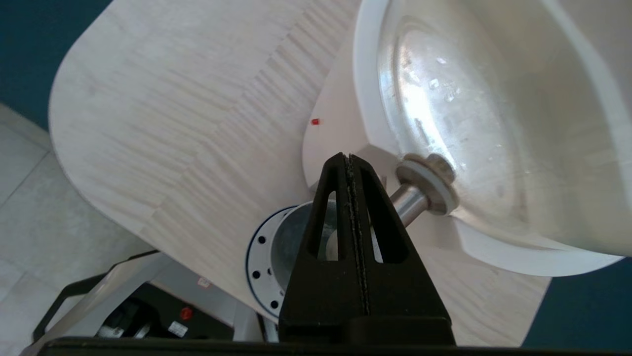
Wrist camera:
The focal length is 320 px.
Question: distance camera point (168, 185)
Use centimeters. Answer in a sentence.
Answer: Measured from the camera, point (168, 185) is 36.6 cm away.

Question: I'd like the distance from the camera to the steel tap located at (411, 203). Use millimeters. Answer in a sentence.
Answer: Seen from the camera, the steel tap located at (411, 203) lies at a depth of 146 mm.

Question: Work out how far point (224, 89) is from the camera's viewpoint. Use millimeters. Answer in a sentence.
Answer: The camera sees point (224, 89) at a depth of 390 mm.

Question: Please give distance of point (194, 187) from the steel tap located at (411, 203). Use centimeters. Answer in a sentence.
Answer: From point (194, 187) to the steel tap located at (411, 203) it is 28.8 cm.

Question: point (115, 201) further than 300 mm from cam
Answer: yes

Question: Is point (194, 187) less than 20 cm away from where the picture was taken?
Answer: no

